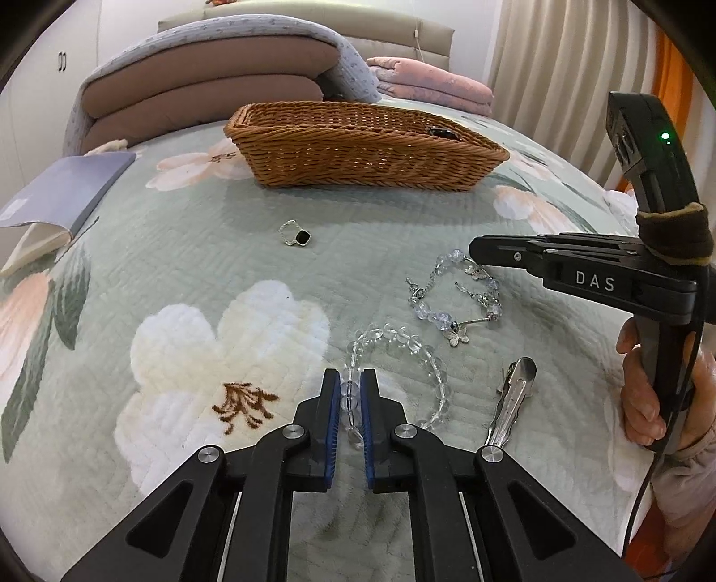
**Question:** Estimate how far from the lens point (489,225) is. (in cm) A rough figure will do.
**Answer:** Looks like 23 cm.

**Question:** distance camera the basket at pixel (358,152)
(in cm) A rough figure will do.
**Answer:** I'd say 21 cm.

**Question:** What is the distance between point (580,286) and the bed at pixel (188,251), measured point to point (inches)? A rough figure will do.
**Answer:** Around 9 in, point to point.

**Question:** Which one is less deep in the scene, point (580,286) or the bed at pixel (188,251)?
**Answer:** Point (580,286) is nearer the lens.

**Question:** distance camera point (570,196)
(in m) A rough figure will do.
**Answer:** 0.40 m or so.

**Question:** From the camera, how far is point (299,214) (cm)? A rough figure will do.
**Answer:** 21 cm or so.

